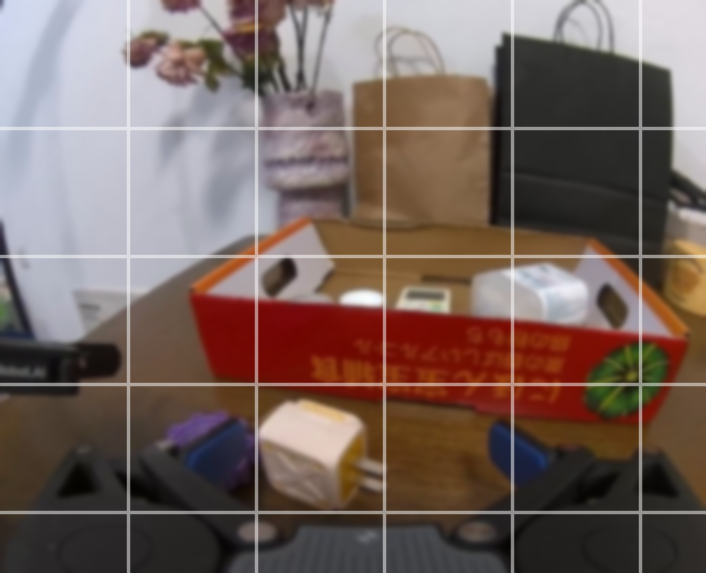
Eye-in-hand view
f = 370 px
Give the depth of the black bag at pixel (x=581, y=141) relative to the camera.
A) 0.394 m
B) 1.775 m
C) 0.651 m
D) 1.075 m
A
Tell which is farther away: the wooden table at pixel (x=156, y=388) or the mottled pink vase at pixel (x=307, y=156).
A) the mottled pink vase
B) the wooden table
A
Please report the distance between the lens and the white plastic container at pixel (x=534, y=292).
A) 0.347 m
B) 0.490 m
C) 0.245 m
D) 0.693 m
C
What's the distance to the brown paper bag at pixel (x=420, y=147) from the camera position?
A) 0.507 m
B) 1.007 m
A
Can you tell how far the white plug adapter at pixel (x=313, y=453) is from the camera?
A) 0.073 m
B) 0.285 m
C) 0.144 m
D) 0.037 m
C
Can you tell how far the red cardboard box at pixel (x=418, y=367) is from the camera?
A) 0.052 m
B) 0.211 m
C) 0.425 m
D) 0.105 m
B
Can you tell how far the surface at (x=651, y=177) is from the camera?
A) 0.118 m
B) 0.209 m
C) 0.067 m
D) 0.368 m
D
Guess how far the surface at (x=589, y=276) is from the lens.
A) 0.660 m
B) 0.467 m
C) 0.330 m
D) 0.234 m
C
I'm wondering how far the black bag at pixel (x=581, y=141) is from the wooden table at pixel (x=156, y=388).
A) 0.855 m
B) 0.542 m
B
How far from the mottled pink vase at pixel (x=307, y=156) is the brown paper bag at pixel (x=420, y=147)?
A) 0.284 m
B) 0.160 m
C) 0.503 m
B
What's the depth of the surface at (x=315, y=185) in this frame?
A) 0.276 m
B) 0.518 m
B
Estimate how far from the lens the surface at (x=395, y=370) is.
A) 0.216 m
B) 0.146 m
A
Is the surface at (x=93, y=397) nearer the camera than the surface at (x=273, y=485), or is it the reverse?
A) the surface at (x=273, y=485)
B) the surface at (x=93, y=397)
A
